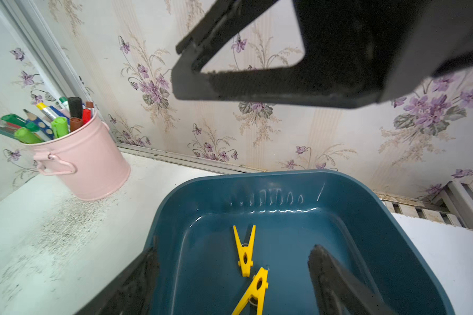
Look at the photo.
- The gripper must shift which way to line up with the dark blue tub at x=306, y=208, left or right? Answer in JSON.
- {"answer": "right"}
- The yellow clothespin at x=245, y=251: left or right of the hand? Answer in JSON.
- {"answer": "right"}
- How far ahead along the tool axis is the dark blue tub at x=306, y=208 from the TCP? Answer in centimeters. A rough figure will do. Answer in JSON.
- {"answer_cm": 13}
